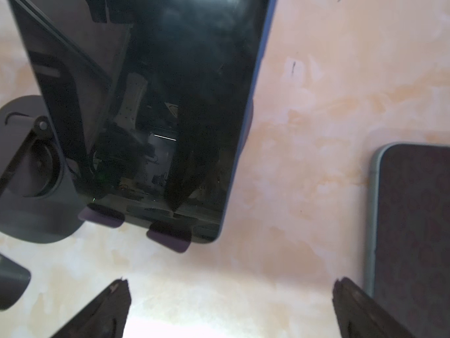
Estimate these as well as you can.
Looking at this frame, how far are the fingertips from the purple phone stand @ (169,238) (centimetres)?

3.5

